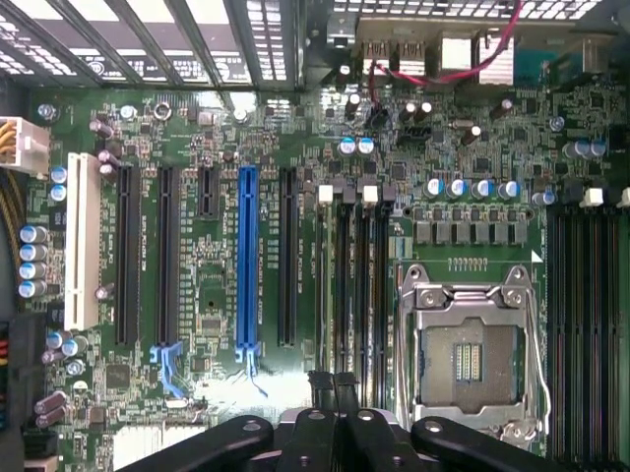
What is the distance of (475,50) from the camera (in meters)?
0.183

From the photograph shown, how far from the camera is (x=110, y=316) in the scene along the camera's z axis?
0.656 feet

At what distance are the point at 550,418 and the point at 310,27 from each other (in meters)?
0.236

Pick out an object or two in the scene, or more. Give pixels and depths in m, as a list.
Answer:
- ram (328,285): 0.204 m
- CPU socket (468,354): 0.204 m

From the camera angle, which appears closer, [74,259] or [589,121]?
[74,259]

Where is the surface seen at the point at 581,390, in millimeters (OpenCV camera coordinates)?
(144, 81, 206)

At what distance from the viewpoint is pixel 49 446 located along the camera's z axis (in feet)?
0.637

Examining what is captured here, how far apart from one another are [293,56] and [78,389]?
0.197 metres

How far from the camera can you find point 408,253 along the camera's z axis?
0.206m

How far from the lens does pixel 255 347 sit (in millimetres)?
194

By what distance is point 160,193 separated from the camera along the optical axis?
19.5 centimetres

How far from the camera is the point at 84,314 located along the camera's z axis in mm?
187

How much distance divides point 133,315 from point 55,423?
0.070 m

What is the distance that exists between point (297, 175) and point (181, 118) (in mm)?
68

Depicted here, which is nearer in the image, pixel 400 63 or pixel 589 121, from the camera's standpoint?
pixel 400 63

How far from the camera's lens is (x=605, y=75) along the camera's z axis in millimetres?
214

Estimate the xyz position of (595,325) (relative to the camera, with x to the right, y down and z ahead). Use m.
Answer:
(0.152, 0.046, 0.207)

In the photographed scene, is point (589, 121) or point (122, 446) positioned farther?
point (589, 121)
